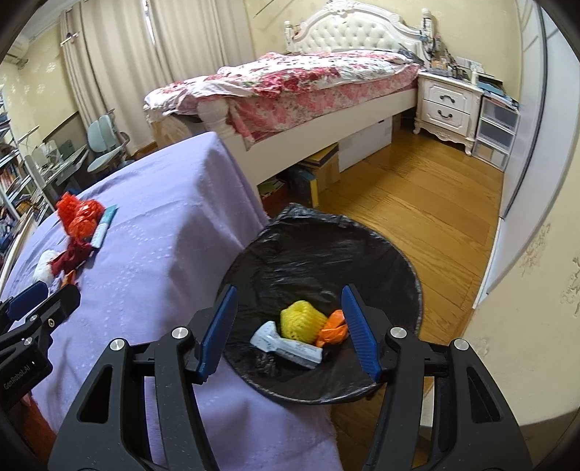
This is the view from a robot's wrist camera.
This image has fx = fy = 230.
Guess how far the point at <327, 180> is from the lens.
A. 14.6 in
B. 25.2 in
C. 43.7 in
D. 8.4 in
C.
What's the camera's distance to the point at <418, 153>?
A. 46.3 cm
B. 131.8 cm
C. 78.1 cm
B.
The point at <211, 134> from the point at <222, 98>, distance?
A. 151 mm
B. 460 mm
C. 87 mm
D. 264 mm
D.
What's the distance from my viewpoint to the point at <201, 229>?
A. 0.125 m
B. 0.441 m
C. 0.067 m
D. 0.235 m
D.
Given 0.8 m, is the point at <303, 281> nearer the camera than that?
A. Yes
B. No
A.
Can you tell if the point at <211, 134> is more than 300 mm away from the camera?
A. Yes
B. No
A.
